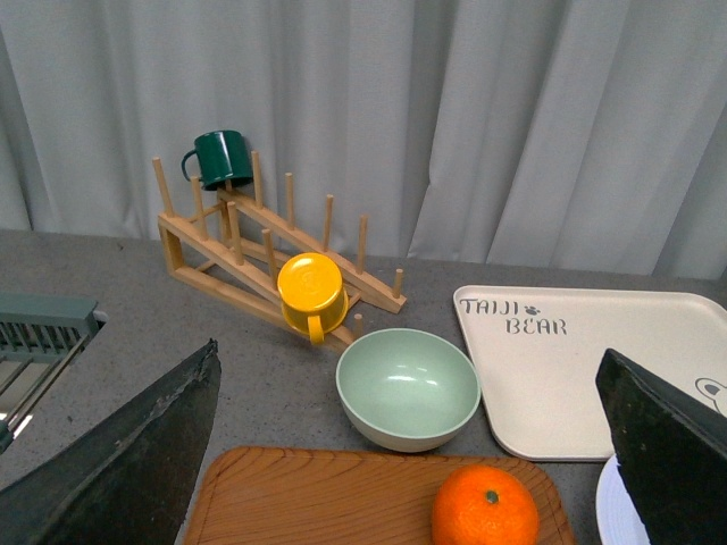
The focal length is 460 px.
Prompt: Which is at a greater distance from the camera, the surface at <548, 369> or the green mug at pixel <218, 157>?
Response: The green mug at pixel <218, 157>

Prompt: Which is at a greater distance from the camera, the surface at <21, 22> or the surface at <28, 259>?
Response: The surface at <28, 259>

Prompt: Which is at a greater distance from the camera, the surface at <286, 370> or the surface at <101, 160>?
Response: The surface at <101, 160>

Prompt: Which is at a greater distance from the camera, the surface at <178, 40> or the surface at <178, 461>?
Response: The surface at <178, 40>

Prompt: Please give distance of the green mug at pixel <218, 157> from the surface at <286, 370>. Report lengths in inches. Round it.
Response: 12 inches

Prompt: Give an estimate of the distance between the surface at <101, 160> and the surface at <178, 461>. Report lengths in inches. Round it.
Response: 28 inches

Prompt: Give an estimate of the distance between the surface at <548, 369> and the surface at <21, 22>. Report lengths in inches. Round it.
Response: 30 inches

